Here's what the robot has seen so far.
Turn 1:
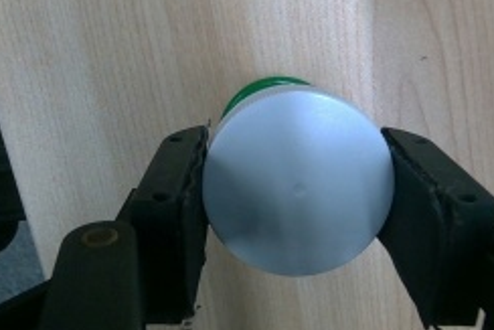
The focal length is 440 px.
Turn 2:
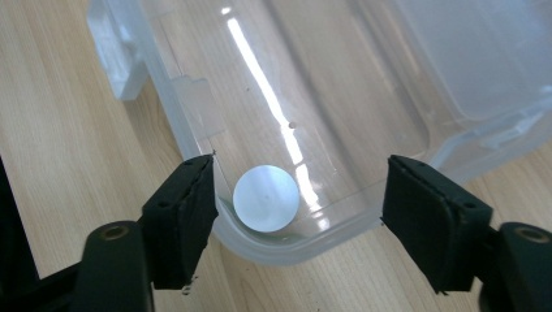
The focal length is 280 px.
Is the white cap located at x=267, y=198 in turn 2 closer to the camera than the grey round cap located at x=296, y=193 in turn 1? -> No
